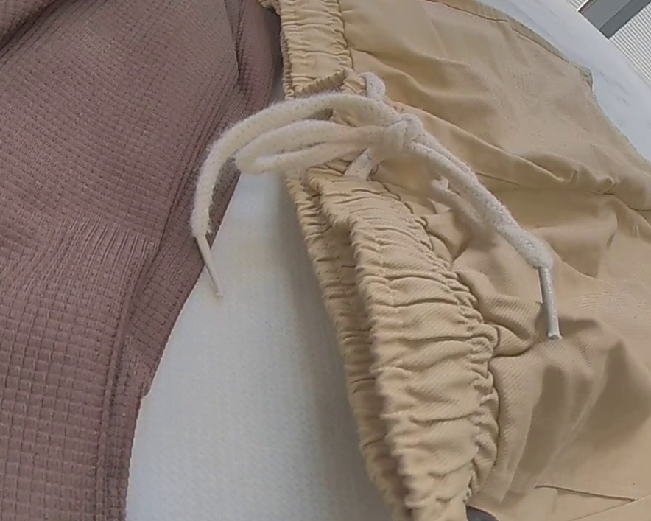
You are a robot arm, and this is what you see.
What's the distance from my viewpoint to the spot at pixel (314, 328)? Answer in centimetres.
Roughly 12.7 cm.

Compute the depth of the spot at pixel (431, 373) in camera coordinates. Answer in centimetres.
About 7.5 cm from the camera.

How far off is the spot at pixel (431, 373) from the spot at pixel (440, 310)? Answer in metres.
~0.016 m

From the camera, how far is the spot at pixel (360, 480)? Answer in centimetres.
About 10.5 cm from the camera.

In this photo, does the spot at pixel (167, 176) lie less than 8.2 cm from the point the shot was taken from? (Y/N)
N.

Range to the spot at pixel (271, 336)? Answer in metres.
0.121 m, roughly.

